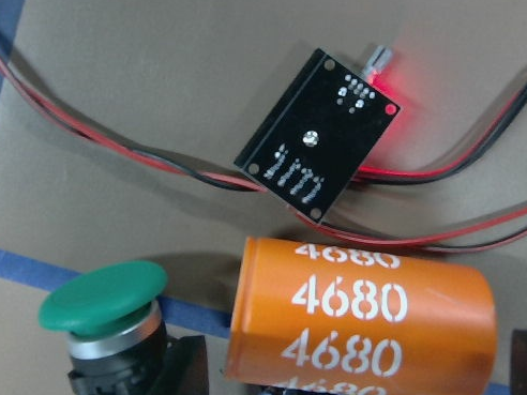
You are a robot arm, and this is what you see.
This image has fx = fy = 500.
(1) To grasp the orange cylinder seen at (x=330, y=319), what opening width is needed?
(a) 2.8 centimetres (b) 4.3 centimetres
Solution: (b) 4.3 centimetres
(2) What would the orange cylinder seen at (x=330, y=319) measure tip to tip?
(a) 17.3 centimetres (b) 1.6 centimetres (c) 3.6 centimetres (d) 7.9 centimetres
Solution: (d) 7.9 centimetres
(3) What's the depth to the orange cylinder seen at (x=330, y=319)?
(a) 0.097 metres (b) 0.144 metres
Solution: (b) 0.144 metres
